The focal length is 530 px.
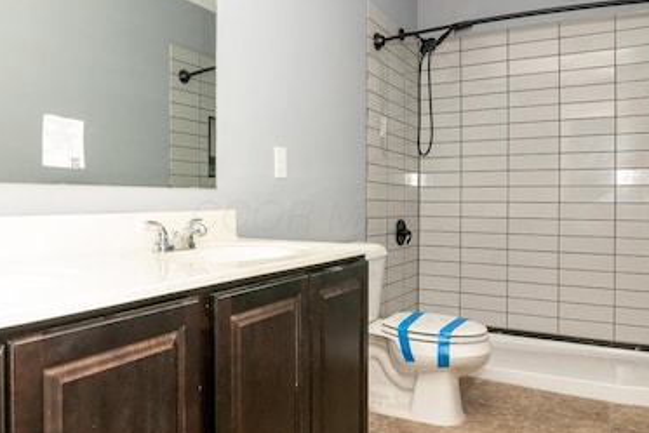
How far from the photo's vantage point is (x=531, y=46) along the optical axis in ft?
10.7

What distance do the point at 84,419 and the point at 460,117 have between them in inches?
122

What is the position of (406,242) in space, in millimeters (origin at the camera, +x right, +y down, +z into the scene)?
(492, 158, 3241)

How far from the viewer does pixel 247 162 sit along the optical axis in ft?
6.25

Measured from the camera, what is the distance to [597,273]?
3.14 m

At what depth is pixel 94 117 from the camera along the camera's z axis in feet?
4.60

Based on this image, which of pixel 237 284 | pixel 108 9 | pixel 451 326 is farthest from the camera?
pixel 451 326

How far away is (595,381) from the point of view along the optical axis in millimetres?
2566

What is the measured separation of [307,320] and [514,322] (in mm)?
2377

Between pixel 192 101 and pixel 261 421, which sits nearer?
pixel 261 421

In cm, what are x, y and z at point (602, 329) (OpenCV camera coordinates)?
(160, 65, 314)

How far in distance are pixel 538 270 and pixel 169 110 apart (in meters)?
2.52

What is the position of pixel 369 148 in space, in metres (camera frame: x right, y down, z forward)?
(0.24, -0.36, 2.85)

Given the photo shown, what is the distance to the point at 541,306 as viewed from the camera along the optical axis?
3272 millimetres

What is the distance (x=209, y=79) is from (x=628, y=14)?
2.54m

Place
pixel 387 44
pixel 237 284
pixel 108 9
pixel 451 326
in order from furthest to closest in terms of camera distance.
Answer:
pixel 387 44 > pixel 451 326 > pixel 108 9 > pixel 237 284

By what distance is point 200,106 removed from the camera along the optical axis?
5.56 feet

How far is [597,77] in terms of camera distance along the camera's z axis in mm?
3119

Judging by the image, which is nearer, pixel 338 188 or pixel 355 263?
pixel 355 263

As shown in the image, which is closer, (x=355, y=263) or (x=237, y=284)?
(x=237, y=284)

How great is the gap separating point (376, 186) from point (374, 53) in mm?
733

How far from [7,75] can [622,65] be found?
3.09m

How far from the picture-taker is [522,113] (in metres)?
3.30
